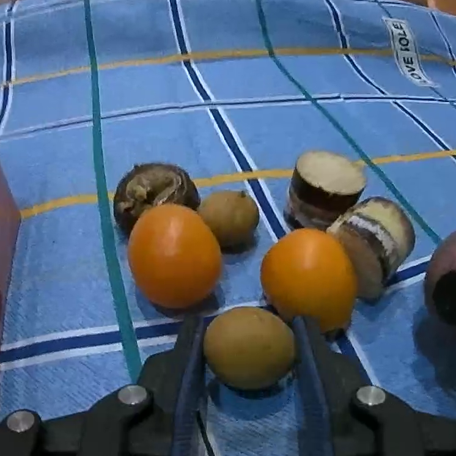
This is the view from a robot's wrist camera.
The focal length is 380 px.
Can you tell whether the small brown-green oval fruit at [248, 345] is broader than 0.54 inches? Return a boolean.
true
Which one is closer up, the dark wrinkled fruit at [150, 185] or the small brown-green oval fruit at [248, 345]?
the small brown-green oval fruit
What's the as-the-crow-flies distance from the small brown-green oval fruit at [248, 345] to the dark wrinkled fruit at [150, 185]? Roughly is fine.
~0.09 meters
